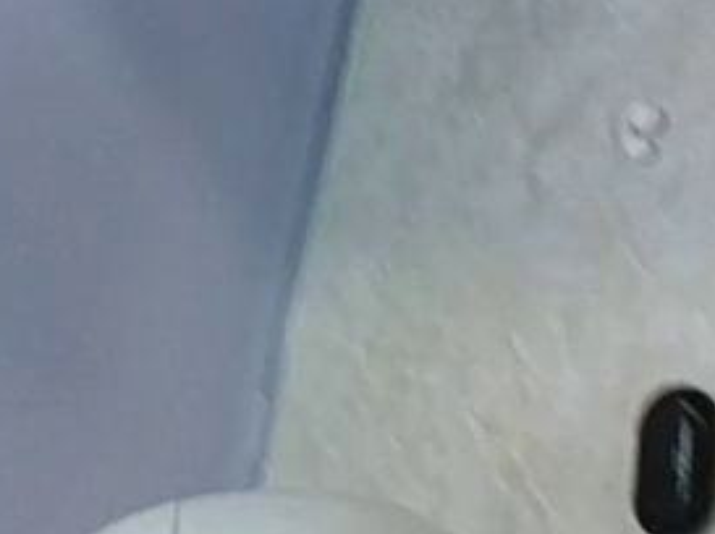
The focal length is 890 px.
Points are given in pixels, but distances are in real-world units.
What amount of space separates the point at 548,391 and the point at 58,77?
0.369 meters

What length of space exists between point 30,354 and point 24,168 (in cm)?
12.3

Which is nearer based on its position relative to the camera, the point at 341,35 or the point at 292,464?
the point at 292,464

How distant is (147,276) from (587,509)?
0.342 m

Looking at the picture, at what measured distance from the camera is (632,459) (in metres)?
0.393

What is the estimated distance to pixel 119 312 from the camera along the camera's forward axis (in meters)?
0.594

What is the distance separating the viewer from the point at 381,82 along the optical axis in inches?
23.98

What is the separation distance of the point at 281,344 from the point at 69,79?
0.239 m

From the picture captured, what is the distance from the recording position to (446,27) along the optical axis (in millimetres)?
566

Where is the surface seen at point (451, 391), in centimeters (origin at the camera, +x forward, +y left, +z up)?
(49.6, -5.3, -7.0)

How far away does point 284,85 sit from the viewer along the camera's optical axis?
0.667 meters

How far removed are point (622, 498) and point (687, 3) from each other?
9.55 inches

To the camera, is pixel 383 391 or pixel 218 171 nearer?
pixel 383 391

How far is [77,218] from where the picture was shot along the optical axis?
573 millimetres

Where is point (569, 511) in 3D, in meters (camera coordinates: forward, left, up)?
(0.414, -0.104, -0.119)

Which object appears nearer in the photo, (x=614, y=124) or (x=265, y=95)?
(x=614, y=124)

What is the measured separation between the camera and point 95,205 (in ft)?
1.904

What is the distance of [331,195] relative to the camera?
62.6cm

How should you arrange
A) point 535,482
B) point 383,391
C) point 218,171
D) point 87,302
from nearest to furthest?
1. point 535,482
2. point 383,391
3. point 87,302
4. point 218,171

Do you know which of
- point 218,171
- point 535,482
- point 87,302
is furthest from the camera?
point 218,171

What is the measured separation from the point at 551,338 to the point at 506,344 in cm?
3.0

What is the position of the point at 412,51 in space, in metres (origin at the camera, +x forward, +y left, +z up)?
(0.588, -0.038, 0.145)

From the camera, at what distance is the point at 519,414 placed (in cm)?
45.3
